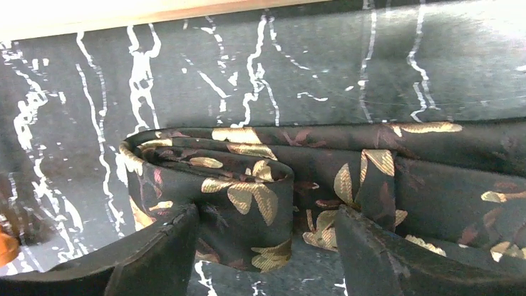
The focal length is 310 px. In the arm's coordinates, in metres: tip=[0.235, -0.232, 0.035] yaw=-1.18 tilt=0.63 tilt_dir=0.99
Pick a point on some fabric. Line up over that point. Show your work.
Fabric: pixel (466, 185)
Where the gripper would land: (266, 210)
Gap right in the picture ≈ 0.080 m
Gap up in the picture ≈ 0.026 m
Picture right, in the arm's axes = (cos(yaw), sin(yaw)) = (cos(-1.18), sin(-1.18)) = (0.381, -0.925)
Picture up, in the arm's axes = (-sin(yaw), cos(yaw)) = (0.925, 0.381)
Move = gap right · picture right + gap up · picture up = 0.080 · (0.381, -0.925) + 0.026 · (0.925, 0.381) = (0.055, -0.064) m
New position = tip + move = (0.235, -0.232) + (0.055, -0.064) = (0.290, -0.296) m
Length of the move = √(0.055² + (-0.064)²) = 0.084 m
Lined up to begin with (within 0.02 m)? 0.084 ≥ 0.02, so no
